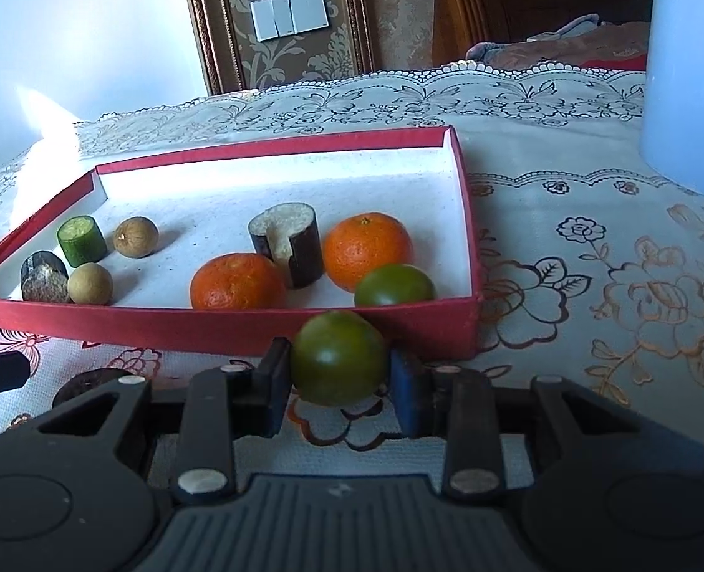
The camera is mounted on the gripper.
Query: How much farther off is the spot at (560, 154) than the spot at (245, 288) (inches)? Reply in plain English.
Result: I'd say 5.2 in.
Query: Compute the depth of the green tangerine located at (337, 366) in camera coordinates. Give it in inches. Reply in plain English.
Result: The depth is 5.1 in.
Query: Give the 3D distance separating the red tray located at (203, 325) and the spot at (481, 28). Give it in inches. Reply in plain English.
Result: Best guess: 45.5 in.
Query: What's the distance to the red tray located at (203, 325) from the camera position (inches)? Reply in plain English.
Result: It's 7.4 in away.
